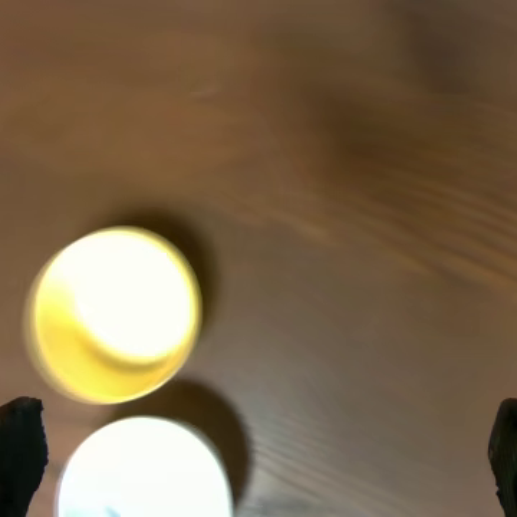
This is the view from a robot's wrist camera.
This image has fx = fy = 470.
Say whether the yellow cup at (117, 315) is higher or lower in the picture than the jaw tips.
higher
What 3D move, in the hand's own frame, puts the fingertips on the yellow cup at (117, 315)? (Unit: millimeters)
115 mm left, 132 mm down, 245 mm forward
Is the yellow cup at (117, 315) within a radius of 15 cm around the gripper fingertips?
no
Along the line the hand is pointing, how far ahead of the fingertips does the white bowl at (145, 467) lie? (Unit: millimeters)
176 mm
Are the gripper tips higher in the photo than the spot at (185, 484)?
yes
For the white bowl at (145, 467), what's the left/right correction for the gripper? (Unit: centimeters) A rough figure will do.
9 cm left
